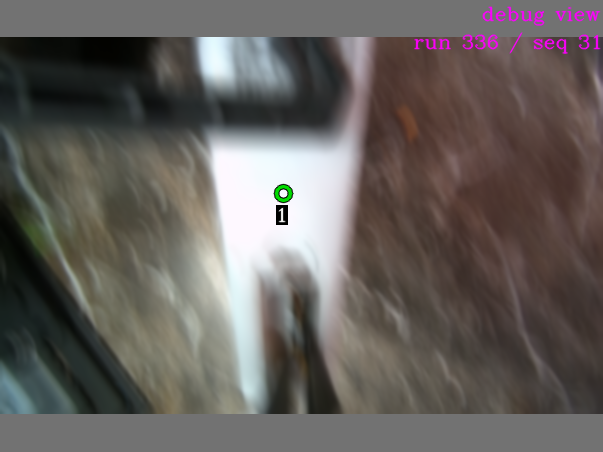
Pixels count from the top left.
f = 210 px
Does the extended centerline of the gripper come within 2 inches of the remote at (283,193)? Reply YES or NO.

NO

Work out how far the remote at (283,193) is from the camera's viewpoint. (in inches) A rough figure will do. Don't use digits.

three inches

